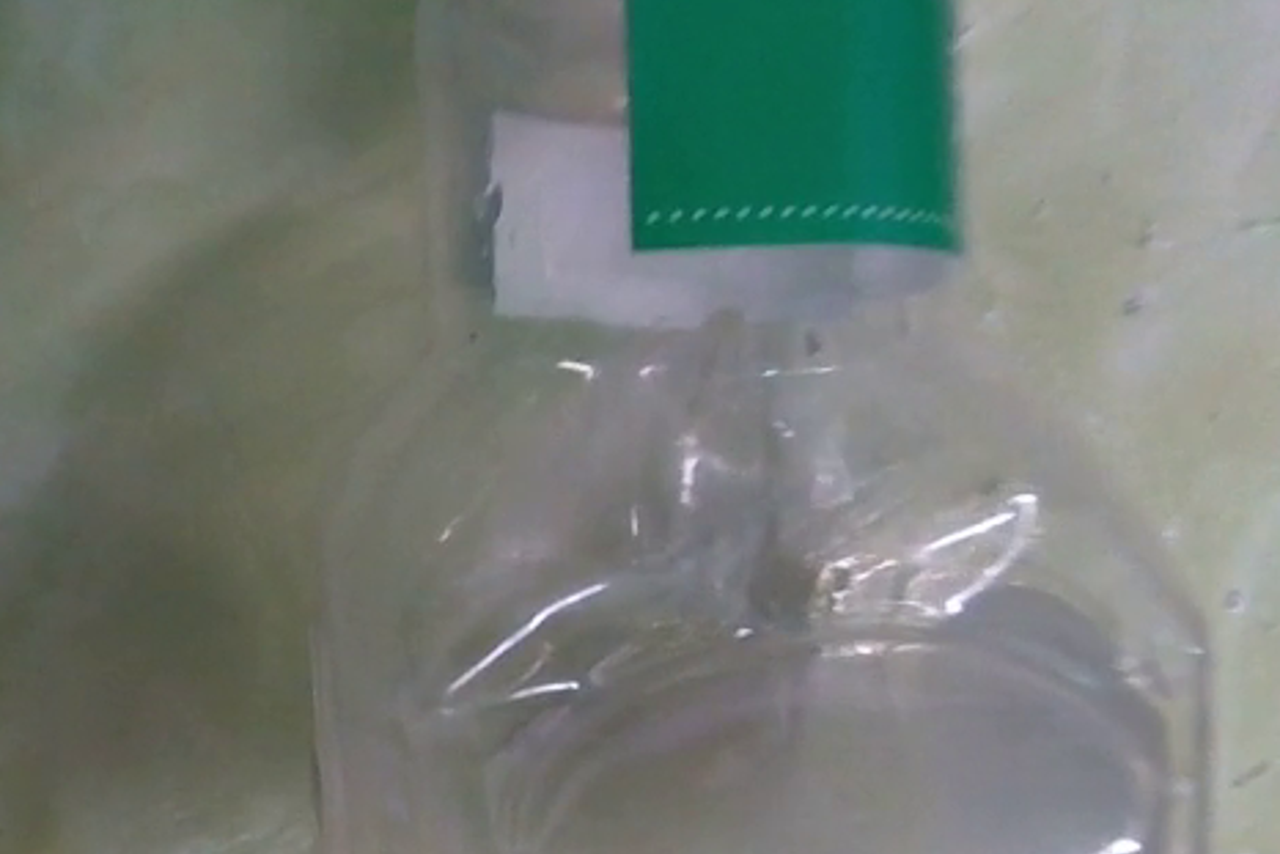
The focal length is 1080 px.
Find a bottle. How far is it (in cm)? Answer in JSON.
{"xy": [762, 718], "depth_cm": 11.0}
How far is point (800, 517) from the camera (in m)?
0.112
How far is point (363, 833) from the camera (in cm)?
11.3
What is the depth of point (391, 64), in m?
0.100
